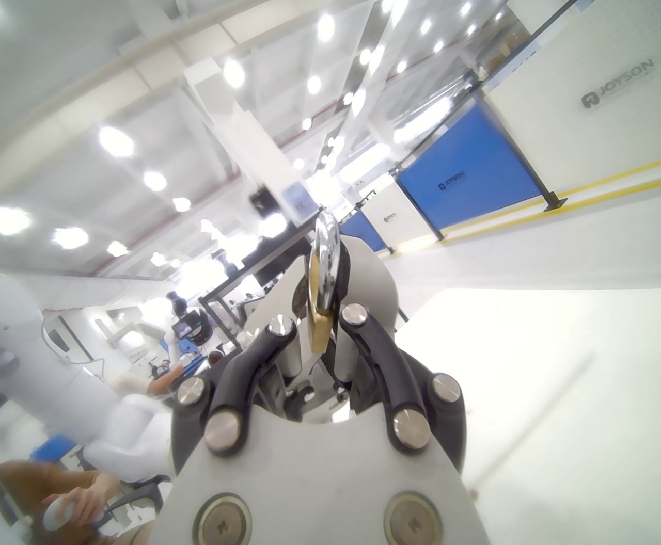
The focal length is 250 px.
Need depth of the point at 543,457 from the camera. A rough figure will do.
Depth: 0.2 metres.
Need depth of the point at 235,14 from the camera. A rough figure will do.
Depth: 2.5 metres.
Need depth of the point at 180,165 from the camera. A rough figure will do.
Depth: 3.9 metres.
